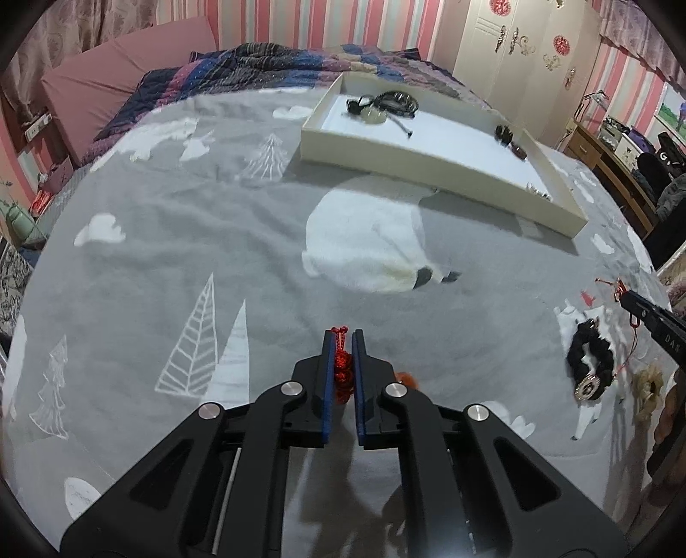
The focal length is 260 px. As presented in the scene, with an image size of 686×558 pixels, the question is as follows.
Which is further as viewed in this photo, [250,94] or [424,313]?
[250,94]

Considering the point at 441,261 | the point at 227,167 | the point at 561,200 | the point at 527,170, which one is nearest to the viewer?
the point at 441,261

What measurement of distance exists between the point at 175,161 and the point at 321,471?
0.972 feet

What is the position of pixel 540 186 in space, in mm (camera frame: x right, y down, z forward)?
(283, -125, 285)

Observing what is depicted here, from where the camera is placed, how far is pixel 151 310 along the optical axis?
135mm

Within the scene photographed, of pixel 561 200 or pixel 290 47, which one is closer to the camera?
pixel 561 200

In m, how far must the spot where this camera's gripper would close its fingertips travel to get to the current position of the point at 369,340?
0.021

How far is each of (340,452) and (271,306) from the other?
0.090 metres

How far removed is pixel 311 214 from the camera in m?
0.194

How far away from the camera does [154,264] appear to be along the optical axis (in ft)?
0.501

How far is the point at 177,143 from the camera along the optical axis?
0.241 meters

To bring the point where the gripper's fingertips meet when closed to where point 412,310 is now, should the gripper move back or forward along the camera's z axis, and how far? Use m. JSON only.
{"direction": "forward", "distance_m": 0.029}

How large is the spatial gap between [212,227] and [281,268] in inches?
2.60

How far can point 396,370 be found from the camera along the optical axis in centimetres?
13.7

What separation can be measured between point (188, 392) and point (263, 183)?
0.557 feet

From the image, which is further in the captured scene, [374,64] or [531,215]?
[374,64]

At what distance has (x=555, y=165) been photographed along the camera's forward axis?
0.350m

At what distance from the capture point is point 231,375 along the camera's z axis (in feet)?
0.409

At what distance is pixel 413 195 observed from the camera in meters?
0.221

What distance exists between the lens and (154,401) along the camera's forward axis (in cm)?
10.7

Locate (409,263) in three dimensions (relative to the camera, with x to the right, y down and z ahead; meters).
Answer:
(0.046, -0.007, 0.179)

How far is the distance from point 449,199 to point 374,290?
128 millimetres

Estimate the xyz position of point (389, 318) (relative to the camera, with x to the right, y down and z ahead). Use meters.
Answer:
(0.028, 0.026, 0.155)

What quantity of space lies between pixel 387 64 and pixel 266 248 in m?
1.968

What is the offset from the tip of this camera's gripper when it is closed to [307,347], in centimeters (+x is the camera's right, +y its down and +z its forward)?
(-1.9, 0.5, 0.9)

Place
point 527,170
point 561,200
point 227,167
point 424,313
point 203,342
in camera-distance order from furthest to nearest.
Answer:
point 527,170, point 561,200, point 227,167, point 424,313, point 203,342

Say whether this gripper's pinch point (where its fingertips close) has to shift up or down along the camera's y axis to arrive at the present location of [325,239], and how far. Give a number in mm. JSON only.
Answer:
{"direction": "up", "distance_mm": 58}
